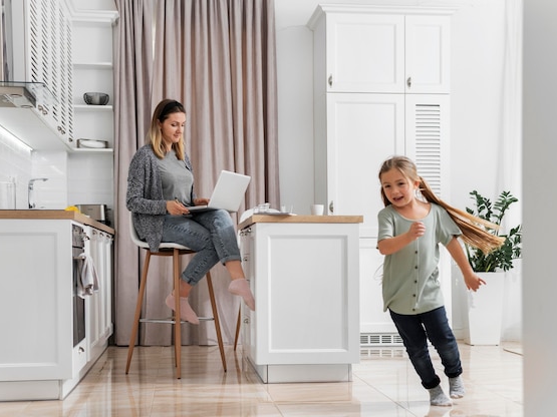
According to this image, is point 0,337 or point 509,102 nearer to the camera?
point 0,337

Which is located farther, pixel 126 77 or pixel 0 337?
pixel 126 77

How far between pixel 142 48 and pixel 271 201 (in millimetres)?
1420

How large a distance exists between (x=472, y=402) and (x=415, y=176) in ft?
3.08

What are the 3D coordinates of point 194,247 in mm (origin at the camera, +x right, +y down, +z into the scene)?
(-450, 206, 3951)

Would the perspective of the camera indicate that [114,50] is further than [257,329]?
Yes

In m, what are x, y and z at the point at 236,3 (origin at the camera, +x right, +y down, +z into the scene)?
(-0.30, -1.47, 5.31)

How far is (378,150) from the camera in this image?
5.10m

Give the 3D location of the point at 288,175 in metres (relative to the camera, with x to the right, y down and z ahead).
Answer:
(0.07, -0.24, 5.47)

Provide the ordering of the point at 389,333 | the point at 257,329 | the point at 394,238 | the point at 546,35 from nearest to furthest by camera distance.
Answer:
the point at 546,35
the point at 394,238
the point at 257,329
the point at 389,333

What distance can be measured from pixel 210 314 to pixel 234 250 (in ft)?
4.75

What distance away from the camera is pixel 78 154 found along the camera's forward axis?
5.29 metres

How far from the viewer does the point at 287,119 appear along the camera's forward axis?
5.48m

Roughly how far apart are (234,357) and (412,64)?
233cm

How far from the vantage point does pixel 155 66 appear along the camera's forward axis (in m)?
5.24

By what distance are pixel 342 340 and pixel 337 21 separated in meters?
2.48

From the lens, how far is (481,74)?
5.67 meters

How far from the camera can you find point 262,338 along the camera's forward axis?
3.45 meters

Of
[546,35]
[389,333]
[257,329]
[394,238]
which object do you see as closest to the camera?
[546,35]

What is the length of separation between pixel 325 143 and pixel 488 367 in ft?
6.11

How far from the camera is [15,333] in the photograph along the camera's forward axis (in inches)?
120

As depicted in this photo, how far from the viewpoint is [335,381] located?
3.54m

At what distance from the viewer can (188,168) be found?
4281 mm
